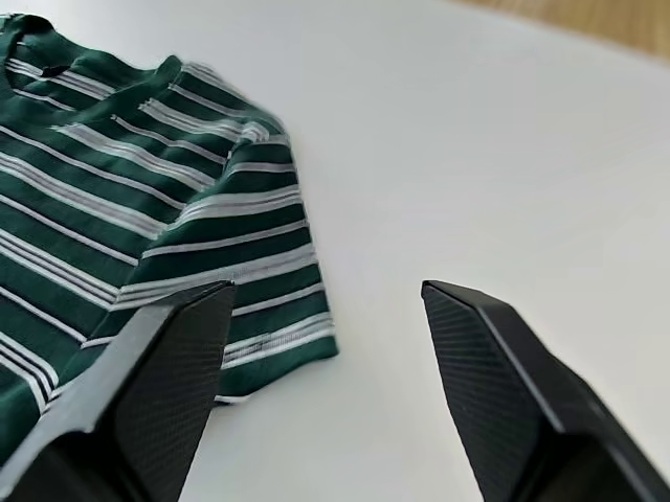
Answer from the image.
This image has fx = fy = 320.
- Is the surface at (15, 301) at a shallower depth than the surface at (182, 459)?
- no
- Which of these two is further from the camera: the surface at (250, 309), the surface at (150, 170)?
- the surface at (150, 170)
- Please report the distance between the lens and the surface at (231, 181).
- 16.4 centimeters
